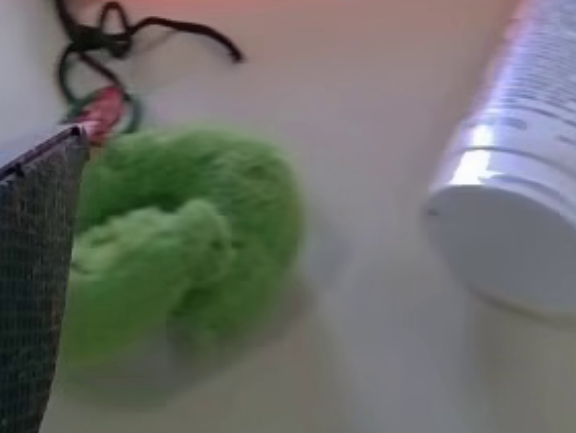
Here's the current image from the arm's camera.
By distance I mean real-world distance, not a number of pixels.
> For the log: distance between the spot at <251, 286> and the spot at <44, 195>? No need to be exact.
8 cm
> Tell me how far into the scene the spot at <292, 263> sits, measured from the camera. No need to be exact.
18 cm
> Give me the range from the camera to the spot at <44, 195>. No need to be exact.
8 cm
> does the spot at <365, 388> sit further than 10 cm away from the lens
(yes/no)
yes
